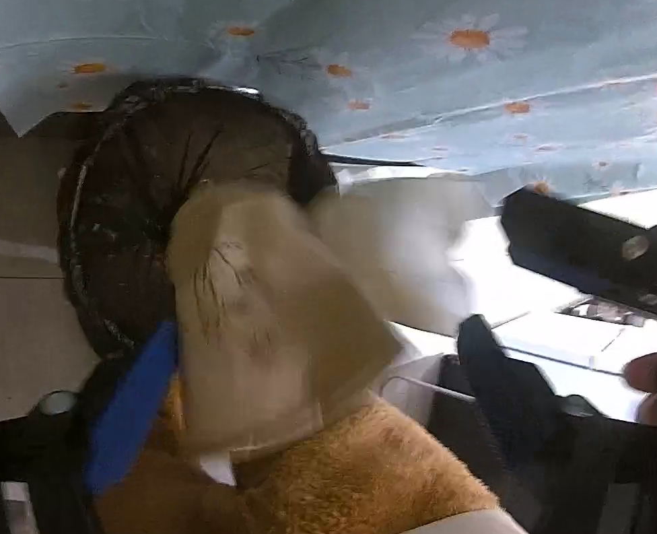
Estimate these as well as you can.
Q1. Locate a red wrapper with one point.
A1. I don't see the red wrapper anywhere in the frame.

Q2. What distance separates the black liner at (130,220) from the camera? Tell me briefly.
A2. Close to 38.9 cm.

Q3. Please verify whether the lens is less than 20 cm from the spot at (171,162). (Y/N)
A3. N

